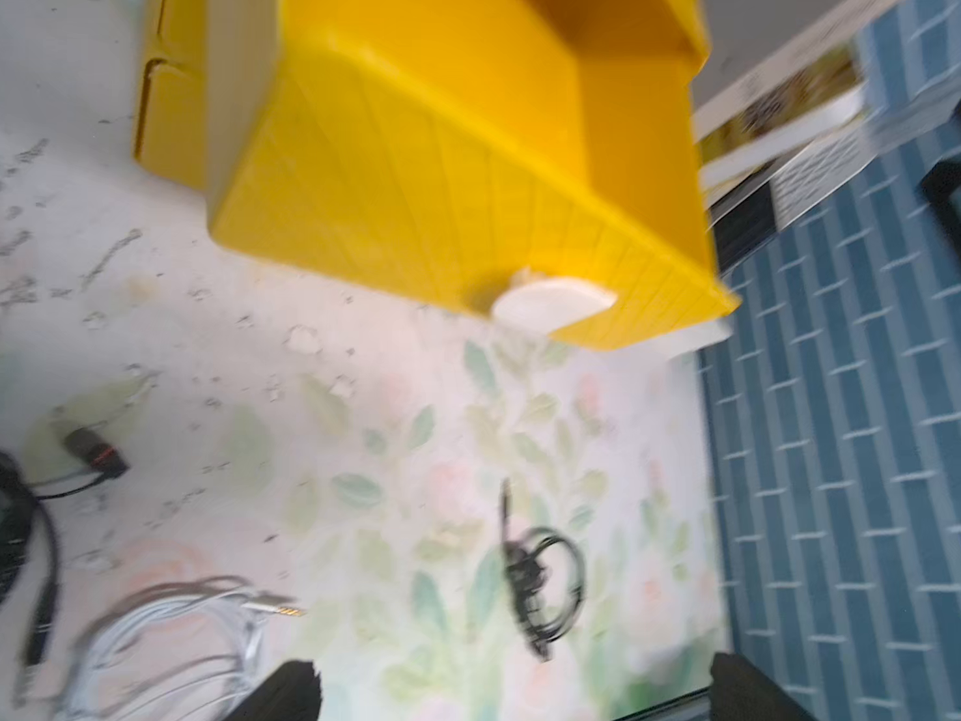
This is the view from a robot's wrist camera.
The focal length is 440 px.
How far would my fingertips travel in a straight line to get to the black coil located at <539, 585>? Tell me briefly.
Answer: It's 286 millimetres.
Does the white coil located at <164, 647> lie on the left-hand or right-hand side of the gripper? Tell me briefly.
Answer: From what I can see, left.
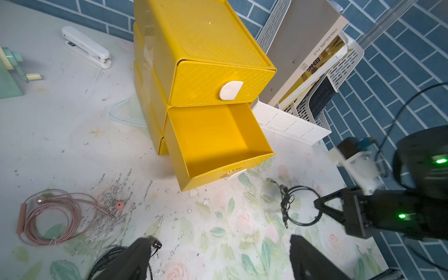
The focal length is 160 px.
How far would my fingertips travel in a straight line to get to the pinkish earphones? Tell me briefly.
Answer: It's 291 millimetres.
Does the open drawer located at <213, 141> lie on the left-hand or right-hand side of the gripper? Tell me briefly.
Answer: From what I can see, left.
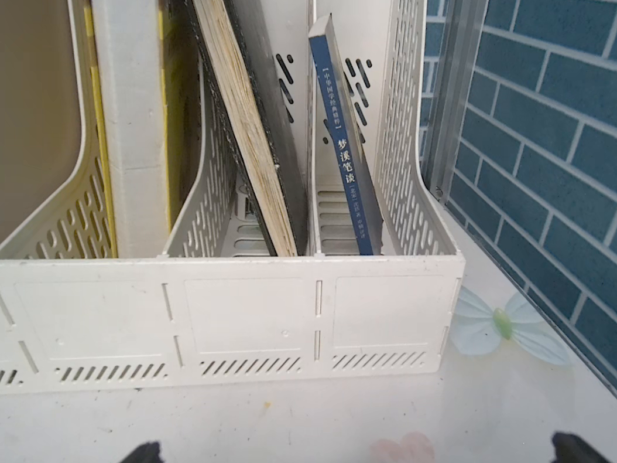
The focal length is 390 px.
How far would my fingertips travel in a straight line to get to the white file rack located at <145, 315>? Tell me briefly.
Answer: It's 165 millimetres.
